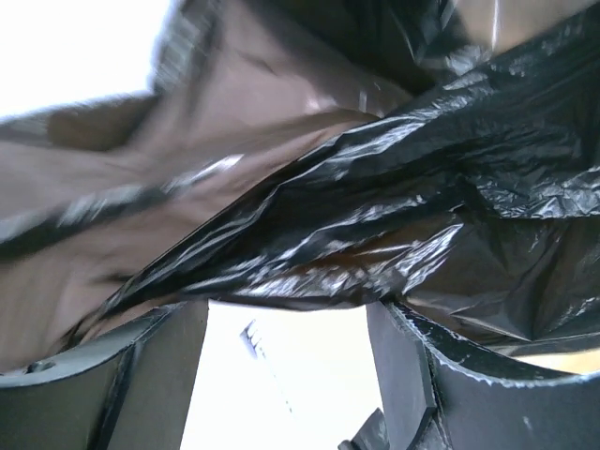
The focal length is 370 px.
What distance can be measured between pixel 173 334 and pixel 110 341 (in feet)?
0.07

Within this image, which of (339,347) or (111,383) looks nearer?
(111,383)

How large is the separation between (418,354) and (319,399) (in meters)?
0.66

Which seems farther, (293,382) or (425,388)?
(293,382)

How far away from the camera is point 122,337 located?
3.44 inches

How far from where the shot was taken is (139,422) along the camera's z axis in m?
0.08

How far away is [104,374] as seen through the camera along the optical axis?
2.70 inches

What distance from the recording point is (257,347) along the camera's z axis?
2.799ft

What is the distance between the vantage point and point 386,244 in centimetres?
13.1

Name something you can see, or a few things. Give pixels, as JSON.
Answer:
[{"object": "bag film", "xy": [375, 187]}]

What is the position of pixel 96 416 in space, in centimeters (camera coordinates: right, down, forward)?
(-3.8, 3.4, 6.6)

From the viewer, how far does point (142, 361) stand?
85 mm

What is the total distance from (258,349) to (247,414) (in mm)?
173

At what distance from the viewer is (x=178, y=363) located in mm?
109

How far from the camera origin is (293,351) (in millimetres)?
768

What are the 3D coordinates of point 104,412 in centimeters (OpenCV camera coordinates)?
(-3.8, 3.5, 6.9)

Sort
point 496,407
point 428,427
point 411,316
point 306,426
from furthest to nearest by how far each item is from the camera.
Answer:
point 306,426, point 411,316, point 428,427, point 496,407

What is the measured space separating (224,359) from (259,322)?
0.13 metres
